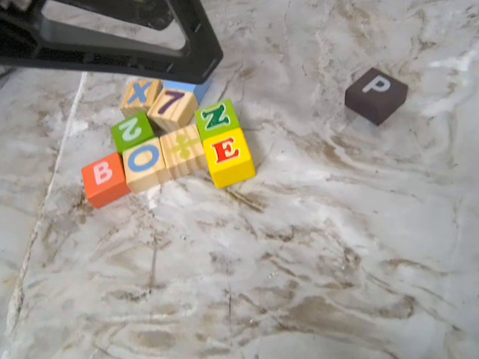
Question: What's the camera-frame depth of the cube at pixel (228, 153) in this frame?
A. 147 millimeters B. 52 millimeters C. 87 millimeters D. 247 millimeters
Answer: D

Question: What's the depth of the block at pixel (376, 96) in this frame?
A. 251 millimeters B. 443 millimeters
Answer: A

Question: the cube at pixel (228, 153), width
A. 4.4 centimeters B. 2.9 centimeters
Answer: B

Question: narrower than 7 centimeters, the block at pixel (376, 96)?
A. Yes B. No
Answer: A

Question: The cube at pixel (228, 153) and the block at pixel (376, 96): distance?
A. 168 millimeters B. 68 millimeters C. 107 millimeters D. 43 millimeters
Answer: C

